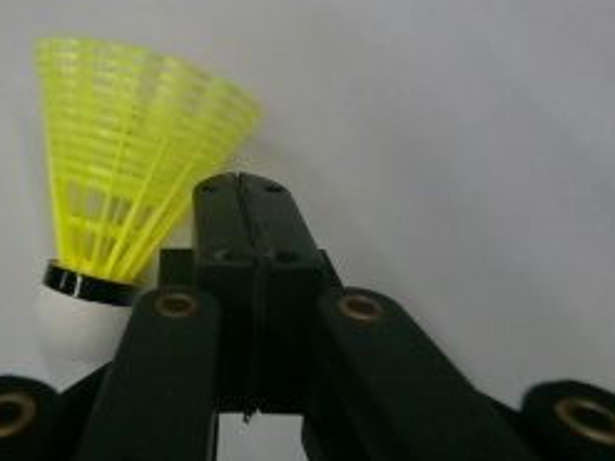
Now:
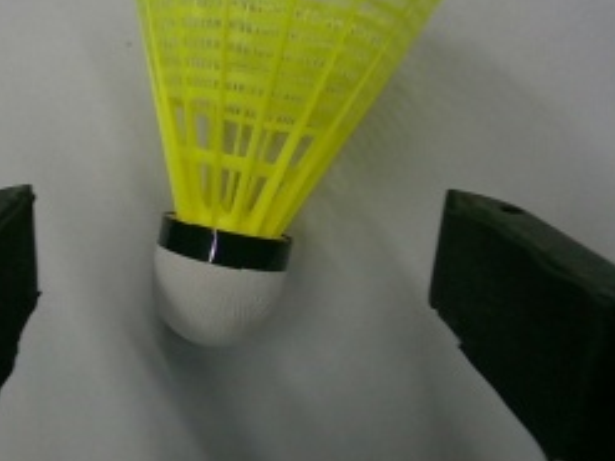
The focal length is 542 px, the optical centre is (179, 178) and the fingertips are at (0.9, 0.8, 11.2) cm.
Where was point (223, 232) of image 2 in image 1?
[85, 276]
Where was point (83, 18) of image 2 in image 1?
[17, 109]
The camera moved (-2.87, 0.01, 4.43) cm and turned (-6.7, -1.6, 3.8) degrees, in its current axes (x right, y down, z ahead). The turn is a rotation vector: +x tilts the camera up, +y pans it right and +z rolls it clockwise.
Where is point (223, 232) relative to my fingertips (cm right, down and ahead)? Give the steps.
Match in image 1: (85, 276)
Lens distortion: small
Corrected for the turn = (85, 276) rotated by (6.7, 1.6, -3.8) degrees = (106, 217)
Disparity in x = 106 - 223 = -117 px
Pixels from centre = 106 - 179 = -73 px
Depth = (focal length * move right - pixels from centre * move ahead) / disparity = (542 * (-2.87) - (-73) * 4.43) / (-117) = (-1555.54 - (-323.39)) / (-117) = -1232.15 / (-117) = 10.5 cm
Right of the camera = (x - centre x) * depth / focal length = (223 - 179) * 10.5 / 542 = 0.9 cm
Down from the camera = (y - centre y) * depth / focal length = (232 - 178) * 10.5 / 542 = 1.0 cm
Offset = (right, down, depth) - fingertips = (0.9, 1.0, 10.5) - (0.9, 0.8, 11.2) = (0.0, 0.2, -0.7) cm
Would the fingertips close on that exact spot? yes
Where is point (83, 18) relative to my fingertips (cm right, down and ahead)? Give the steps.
Match in image 1: (17, 109)
Lens distortion: small
Corrected for the turn = (17, 109) rotated by (6.7, 1.6, -3.8) degrees = (24, 55)
Disparity in x = 24 - 83 = -59 px
Pixels from centre = 24 - 179 = -155 px
Depth = (focal length * move right - pixels from centre * move ahead) / disparity = (542 * (-2.87) - (-155) * 4.43) / (-59) = (-1555.54 - (-686.65)) / (-59) = -868.89 / (-59) = 14.7 cm
Right of the camera = (x - centre x) * depth / focal length = (83 - 179) * 14.7 / 542 = -2.6 cm
Down from the camera = (y - centre y) * depth / focal length = (18 - 178) * 14.7 / 542 = -4.3 cm
Offset = (right, down, depth) - fingertips = (-2.6, -4.3, 14.7) - (0.9, 0.8, 11.2) = (-3.5, -5.1, 3.5) cm
Would the fingertips close on that exact spot? no
